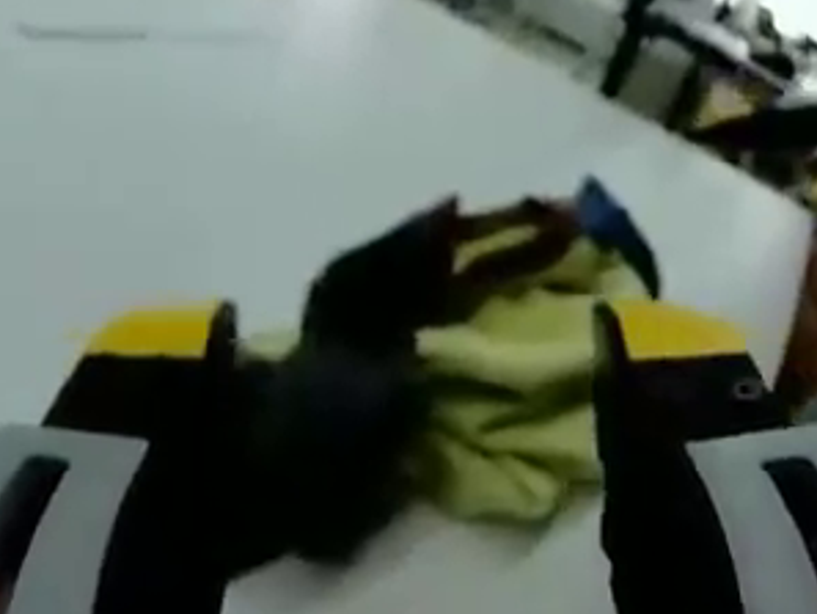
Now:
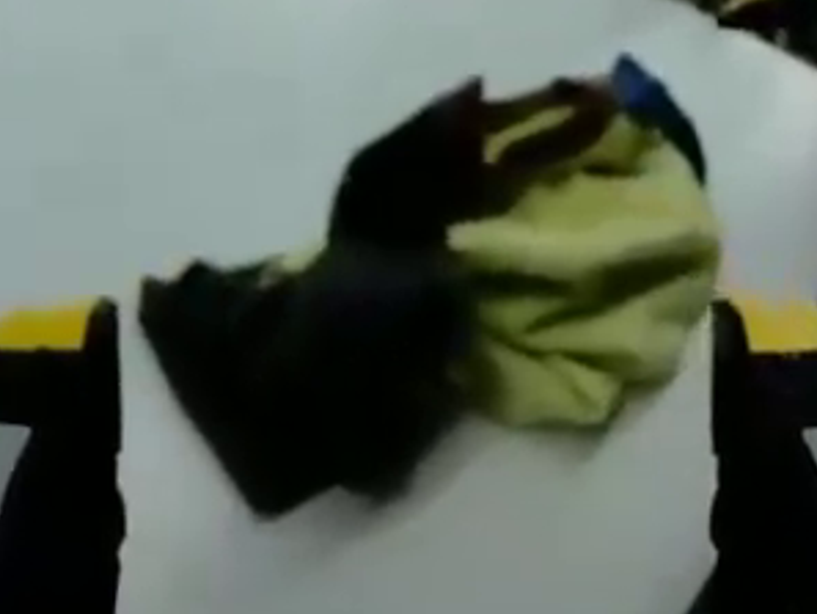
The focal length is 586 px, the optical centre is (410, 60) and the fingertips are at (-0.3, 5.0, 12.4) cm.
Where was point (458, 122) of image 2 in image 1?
[433, 235]
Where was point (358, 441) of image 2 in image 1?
[321, 516]
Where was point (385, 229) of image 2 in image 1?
[355, 328]
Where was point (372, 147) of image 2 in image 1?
[351, 254]
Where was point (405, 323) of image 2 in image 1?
[370, 415]
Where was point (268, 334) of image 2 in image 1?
[250, 411]
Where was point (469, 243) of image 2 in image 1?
[432, 347]
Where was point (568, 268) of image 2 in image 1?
[520, 377]
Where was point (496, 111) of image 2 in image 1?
[467, 224]
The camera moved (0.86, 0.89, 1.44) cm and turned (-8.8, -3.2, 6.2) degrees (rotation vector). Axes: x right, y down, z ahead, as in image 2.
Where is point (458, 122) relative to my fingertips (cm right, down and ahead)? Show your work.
In image 1: (433, 235)
Lens distortion: too large to triangulate
Depth ~ 20.4 cm
Right of the camera = (x - centre x) * depth / focal length = (458 - 410) * 20.4 / 586 = 1.7 cm
Down from the camera = (y - centre y) * depth / focal length = (122 - 60) * 20.4 / 586 = 2.2 cm
From the fingertips = (right, down, depth) - fingertips = (1.7, 2.2, 20.4) - (-0.3, 5.0, 12.4) = (2.0, -2.8, 8.0) cm
If I closed now, would that point be between the fingertips? no
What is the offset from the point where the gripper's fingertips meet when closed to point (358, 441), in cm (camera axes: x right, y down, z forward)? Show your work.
In image 1: (321, 516)
Lens distortion: too large to triangulate
Depth ~ 15.8 cm
Right of the camera ~ -1.7 cm
Down from the camera ~ 12.2 cm
From the fingertips = (right, down, depth) - fingertips = (-1.7, 12.2, 15.8) - (-0.3, 5.0, 12.4) = (-1.4, 7.2, 3.4) cm
If I closed now, would that point be between the fingertips? no
